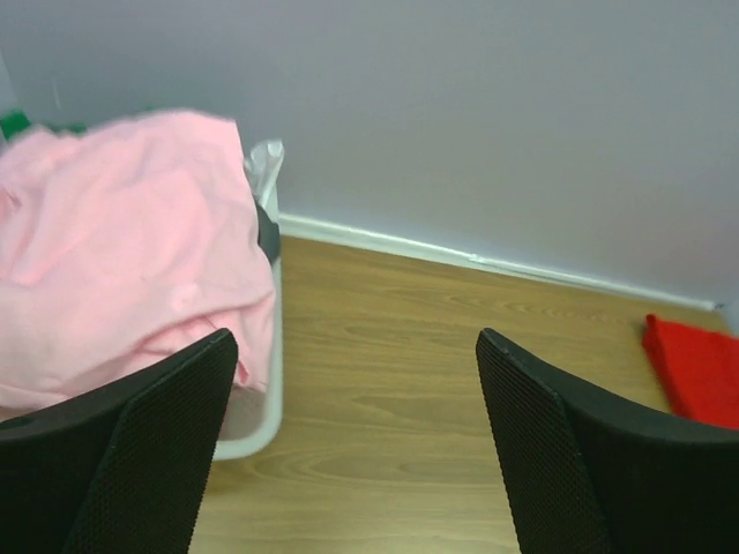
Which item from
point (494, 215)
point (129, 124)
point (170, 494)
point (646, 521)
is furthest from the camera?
point (494, 215)

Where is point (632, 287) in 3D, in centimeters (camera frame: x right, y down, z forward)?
(47.4, 1.0, 81.9)

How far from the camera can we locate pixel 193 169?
15.21 inches

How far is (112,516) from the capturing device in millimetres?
80

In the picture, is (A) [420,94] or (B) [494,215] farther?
(B) [494,215]

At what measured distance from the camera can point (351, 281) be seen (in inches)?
24.47

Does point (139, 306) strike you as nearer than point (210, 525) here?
Yes

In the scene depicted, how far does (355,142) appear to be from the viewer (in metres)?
0.554

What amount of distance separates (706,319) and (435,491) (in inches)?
27.23

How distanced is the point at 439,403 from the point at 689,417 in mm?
384

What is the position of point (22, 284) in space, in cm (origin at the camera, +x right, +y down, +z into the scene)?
(-22.6, 0.1, 28.8)

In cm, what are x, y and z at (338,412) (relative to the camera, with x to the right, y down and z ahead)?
(-3.8, 14.5, 50.4)

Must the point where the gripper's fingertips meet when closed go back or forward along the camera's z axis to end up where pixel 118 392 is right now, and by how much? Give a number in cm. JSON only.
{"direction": "back", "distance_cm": 5.7}

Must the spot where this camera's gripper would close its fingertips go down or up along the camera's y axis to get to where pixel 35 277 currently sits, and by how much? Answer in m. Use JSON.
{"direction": "up", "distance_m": 0.022}

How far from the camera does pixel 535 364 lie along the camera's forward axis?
0.110 metres

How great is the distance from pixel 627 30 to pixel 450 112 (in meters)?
0.191

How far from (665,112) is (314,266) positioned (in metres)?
0.471

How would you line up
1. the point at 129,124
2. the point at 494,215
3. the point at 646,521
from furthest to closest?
the point at 494,215
the point at 129,124
the point at 646,521

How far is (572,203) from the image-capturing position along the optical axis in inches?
25.61

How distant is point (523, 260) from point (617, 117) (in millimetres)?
275

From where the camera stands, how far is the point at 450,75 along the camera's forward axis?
48.7 cm

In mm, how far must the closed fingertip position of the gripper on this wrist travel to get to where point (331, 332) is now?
417

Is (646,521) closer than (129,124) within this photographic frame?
Yes

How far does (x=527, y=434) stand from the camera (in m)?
0.101

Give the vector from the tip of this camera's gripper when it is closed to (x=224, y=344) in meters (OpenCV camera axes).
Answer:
(-0.039, 0.000, -0.012)

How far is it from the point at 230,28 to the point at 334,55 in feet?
0.341

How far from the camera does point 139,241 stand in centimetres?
33.1
